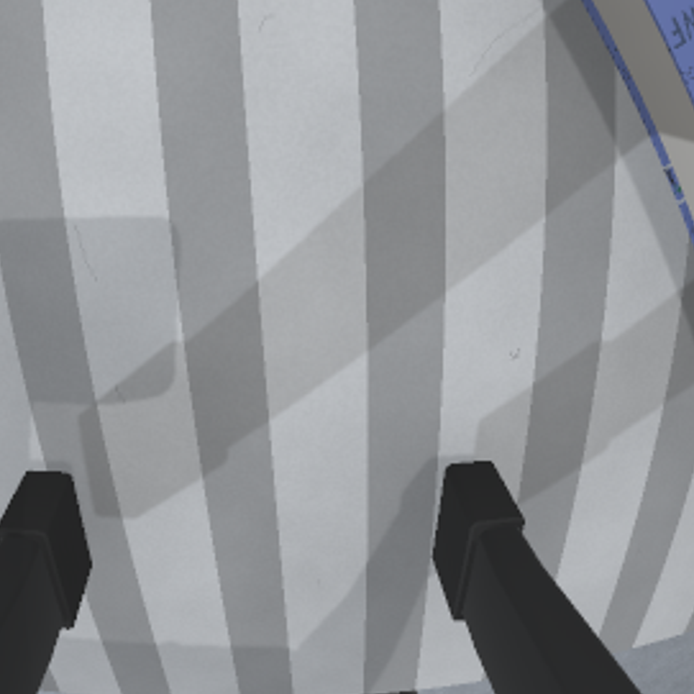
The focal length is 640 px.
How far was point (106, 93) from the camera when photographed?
0.092 meters

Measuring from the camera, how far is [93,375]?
4.38 inches

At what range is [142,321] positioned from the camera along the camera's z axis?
0.354ft

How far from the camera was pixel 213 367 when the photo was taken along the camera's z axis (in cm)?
11.3

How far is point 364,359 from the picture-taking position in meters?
0.115

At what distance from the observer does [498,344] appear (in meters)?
0.117

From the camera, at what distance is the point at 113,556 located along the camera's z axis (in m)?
0.129

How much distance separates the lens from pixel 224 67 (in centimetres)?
9.2

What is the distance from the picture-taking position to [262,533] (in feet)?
0.423
